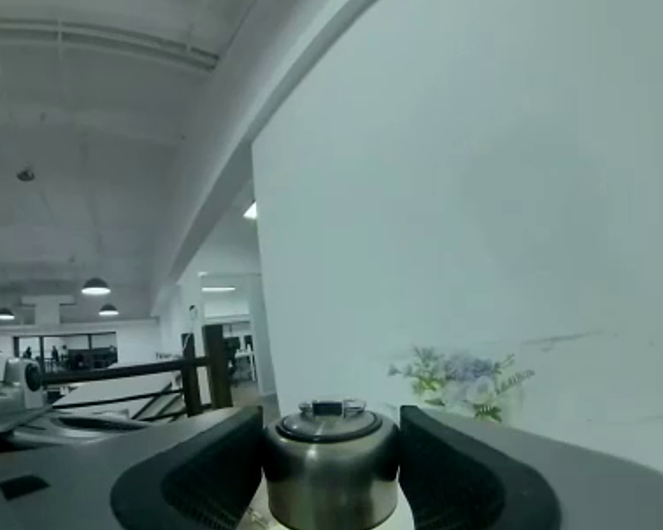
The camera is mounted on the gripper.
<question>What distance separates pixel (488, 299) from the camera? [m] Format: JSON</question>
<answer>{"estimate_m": 0.454}</answer>
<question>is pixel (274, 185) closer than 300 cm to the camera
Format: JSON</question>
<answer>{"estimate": true}</answer>
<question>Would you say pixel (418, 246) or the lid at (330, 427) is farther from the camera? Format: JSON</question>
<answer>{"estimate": "pixel (418, 246)"}</answer>
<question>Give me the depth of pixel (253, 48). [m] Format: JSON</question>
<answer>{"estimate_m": 1.354}</answer>
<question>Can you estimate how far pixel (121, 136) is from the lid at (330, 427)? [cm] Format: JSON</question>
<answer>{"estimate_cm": 393.3}</answer>
